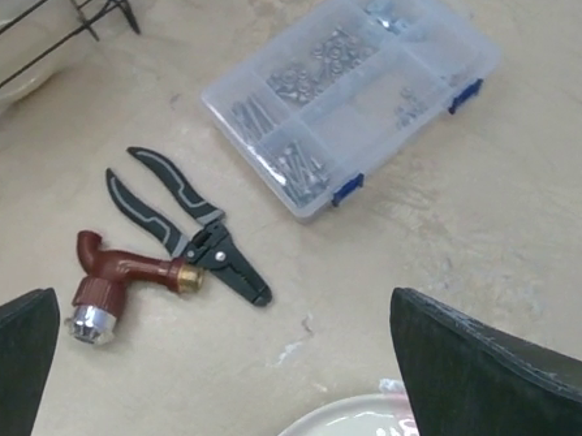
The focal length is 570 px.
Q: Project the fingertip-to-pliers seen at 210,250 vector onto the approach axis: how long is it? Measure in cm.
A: 19.2
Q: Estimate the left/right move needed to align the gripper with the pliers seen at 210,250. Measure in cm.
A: left by 1.0
